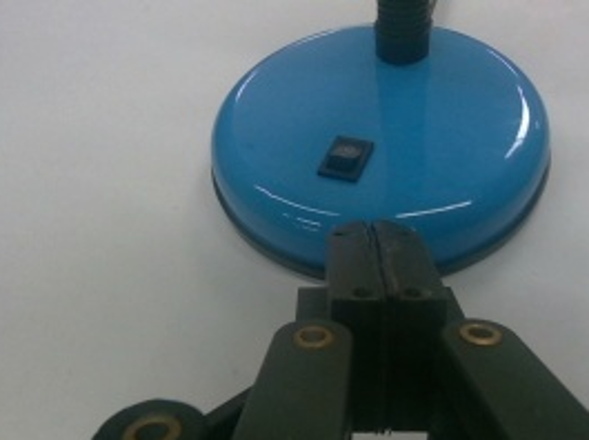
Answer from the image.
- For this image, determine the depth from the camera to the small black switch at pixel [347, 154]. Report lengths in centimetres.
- It's about 17.8 centimetres away.
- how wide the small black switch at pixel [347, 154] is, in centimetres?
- Just about 1.4 centimetres.
